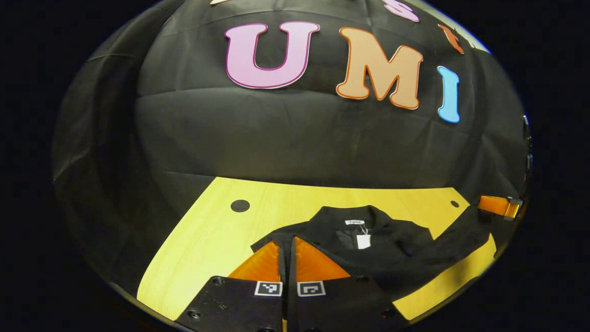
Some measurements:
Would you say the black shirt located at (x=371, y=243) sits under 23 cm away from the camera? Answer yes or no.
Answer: no
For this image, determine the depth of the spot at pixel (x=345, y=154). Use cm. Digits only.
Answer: 48.7
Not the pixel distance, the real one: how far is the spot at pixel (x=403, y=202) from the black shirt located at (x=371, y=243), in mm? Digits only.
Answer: 257
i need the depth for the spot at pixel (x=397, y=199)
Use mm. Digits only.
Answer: 457
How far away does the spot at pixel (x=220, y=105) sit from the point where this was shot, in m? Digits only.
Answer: 0.409
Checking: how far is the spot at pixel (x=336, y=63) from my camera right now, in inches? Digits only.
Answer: 14.0
